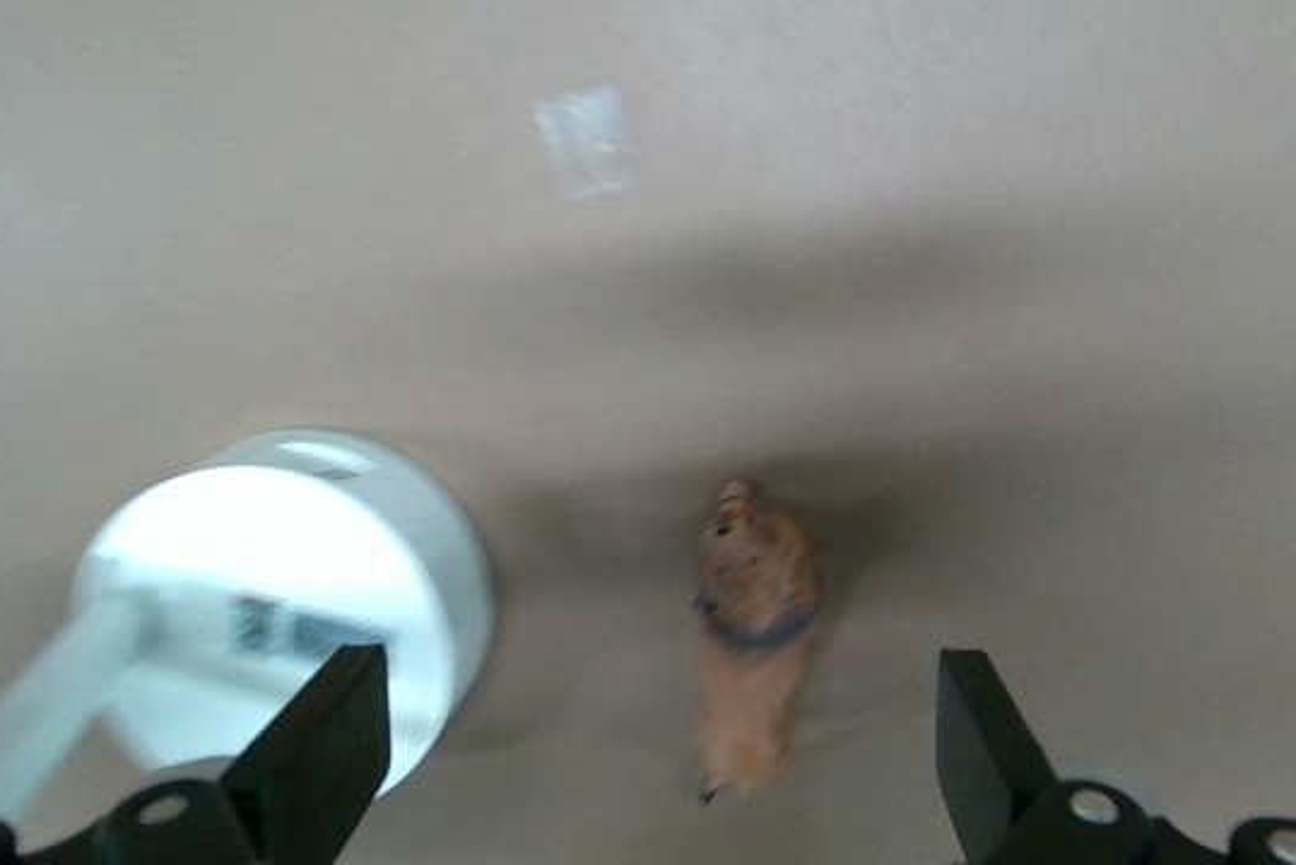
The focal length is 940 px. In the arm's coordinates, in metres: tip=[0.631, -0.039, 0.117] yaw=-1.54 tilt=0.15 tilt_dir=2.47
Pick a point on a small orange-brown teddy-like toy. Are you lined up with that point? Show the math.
Small orange-brown teddy-like toy: pixel (757, 565)
Going straight down, the gripper lands at: (733, 432)
Offset right in the picture: about 0.012 m
Offset up in the picture: about -0.012 m
Picture right, in the arm's axes = (cos(yaw), sin(yaw)) = (cos(-1.54), sin(-1.54)) = (0.031, -1.000)
Picture up, in the arm's axes = (-sin(yaw), cos(yaw)) = (1.000, 0.031)
Move = offset right * picture right + offset up * picture up = 0.012 * (0.031, -1.000) + (-0.012) * (1.000, 0.031) = (-0.012, -0.012) m
New position = tip + move = (0.631, -0.039) + (-0.012, -0.012) = (0.619, -0.051) m
Distance to move = sqrt((-0.012)^2 + (-0.012)^2) = 0.017 m
Lined up (within 0.02 m)? 0.017 < 0.02, so yes
